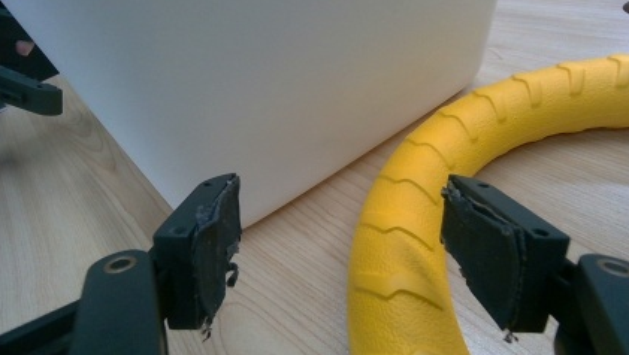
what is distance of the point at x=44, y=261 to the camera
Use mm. I'd estimate 210mm.
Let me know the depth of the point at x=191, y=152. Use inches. It's about 5.7in away.
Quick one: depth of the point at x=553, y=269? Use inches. I'd say 2.7in.
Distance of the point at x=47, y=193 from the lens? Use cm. The depth is 26.1cm.
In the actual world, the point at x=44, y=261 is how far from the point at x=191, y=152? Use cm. 15.3cm or so.
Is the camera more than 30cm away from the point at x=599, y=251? No
